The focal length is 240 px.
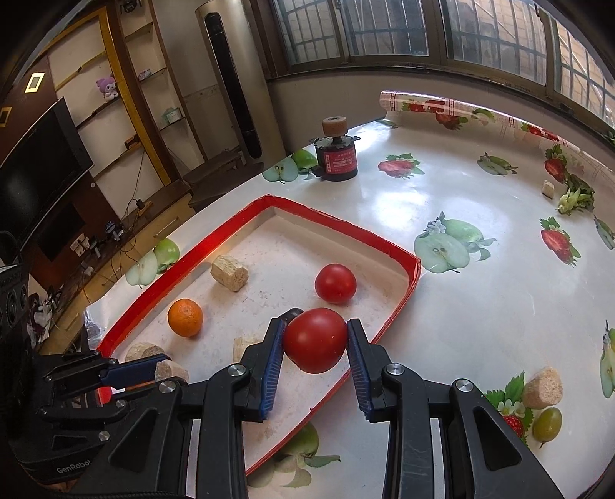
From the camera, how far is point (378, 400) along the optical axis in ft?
0.224

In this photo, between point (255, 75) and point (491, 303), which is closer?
point (491, 303)

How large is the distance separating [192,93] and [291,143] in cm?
104.0

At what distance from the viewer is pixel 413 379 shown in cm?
7.1

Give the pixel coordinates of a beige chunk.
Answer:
[542, 388]

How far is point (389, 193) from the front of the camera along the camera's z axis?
287mm

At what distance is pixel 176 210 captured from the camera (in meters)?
1.469

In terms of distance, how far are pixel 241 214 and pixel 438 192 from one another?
0.832 feet

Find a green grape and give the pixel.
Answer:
[547, 423]

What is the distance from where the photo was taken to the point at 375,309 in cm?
18.5

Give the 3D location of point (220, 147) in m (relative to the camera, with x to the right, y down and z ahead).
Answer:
(-0.826, -1.043, 1.801)

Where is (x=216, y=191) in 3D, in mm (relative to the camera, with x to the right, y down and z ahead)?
(-480, -360, 1061)

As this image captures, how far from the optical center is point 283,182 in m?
0.342

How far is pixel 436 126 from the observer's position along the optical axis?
40.1 centimetres

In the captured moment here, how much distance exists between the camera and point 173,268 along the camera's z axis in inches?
8.92

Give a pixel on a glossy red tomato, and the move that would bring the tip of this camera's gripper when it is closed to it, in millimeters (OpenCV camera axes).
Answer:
[315,340], offset (0, -2, -26)

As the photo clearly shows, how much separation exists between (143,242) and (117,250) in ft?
0.692

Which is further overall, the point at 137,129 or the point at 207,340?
the point at 137,129

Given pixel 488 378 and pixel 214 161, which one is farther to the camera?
pixel 214 161

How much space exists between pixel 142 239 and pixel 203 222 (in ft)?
4.869
